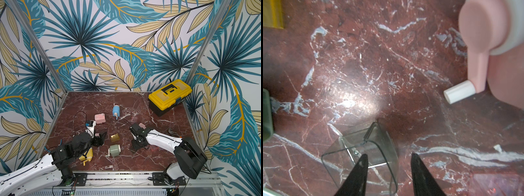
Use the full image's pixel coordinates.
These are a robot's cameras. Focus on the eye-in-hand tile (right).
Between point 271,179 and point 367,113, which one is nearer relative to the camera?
point 367,113

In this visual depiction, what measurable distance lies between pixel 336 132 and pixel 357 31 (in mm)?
97

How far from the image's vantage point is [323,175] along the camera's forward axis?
0.137 metres

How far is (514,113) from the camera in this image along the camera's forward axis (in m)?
0.101

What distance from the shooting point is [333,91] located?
106 millimetres

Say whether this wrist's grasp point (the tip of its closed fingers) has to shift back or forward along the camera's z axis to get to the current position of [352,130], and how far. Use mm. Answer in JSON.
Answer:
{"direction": "forward", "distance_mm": 20}

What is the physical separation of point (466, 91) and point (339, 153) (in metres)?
0.141

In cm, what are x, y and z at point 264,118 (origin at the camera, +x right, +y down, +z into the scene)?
(-14.1, 2.1, 11.5)

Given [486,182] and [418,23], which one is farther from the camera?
[486,182]

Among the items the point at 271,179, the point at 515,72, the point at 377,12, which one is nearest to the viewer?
the point at 515,72

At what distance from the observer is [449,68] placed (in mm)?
94

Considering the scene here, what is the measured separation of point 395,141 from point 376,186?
0.066 m

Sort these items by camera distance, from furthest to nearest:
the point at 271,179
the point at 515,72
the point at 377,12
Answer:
1. the point at 271,179
2. the point at 377,12
3. the point at 515,72

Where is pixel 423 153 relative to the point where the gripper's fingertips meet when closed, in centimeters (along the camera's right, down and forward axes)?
(3.5, 0.5, 2.2)

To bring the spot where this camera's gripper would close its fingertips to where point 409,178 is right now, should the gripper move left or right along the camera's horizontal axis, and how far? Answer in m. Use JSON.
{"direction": "right", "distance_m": 0.021}

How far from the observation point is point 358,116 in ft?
0.365

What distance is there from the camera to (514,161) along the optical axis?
4.46 inches

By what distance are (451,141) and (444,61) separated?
0.072m

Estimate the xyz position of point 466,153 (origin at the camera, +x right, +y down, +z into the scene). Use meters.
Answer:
(0.073, 0.052, 0.114)

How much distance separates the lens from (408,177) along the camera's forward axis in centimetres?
12.8

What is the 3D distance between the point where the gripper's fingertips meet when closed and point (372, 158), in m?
0.037

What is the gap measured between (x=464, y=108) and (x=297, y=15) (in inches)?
6.49

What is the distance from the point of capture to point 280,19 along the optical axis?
0.088 meters

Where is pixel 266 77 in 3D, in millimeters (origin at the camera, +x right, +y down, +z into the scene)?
(-130, -19, 106)

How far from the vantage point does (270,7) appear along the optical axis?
8.1 cm

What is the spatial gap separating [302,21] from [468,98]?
15.7cm

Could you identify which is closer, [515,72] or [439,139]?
[515,72]
